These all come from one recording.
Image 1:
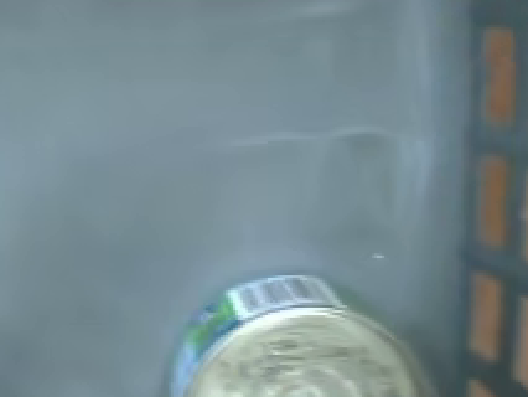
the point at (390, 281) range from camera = 272 millimeters
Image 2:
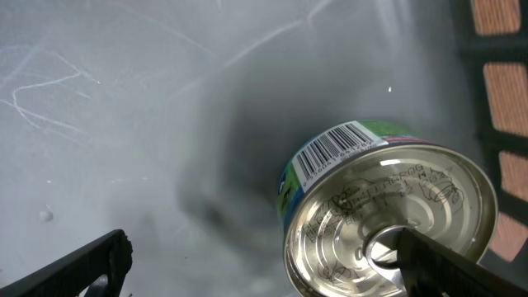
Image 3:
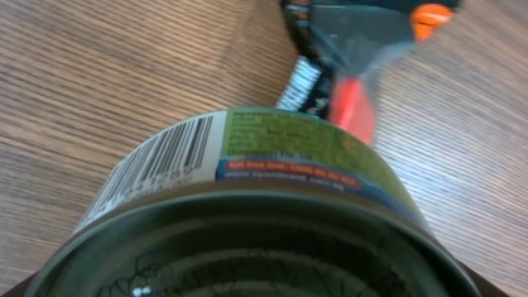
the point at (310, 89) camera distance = 179 millimeters
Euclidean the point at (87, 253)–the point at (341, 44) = 130 millimeters
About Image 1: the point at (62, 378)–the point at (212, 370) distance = 56 millimeters
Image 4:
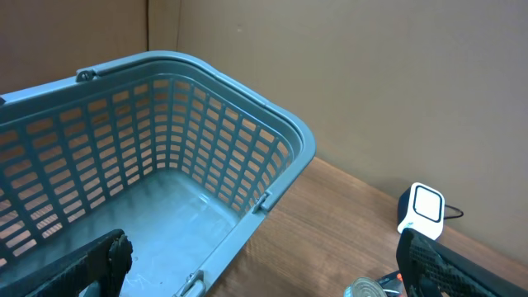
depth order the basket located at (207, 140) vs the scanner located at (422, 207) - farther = the scanner
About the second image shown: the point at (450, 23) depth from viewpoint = 89 millimeters
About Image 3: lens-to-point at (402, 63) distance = 204 millimeters
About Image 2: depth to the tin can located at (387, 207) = 92 millimeters
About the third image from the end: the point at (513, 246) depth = 102 millimeters
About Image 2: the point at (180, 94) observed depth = 101 millimeters
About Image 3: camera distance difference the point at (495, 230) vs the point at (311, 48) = 88 millimeters
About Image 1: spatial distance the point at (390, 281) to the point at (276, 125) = 64 millimeters
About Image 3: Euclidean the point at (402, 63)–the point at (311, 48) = 60 millimeters
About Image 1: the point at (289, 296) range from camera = 247 millimeters
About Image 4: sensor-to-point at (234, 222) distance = 524 millimeters
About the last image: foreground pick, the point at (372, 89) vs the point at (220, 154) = the point at (220, 154)
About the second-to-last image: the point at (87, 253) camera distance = 66 millimeters
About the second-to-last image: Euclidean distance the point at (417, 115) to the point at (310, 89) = 71 millimeters
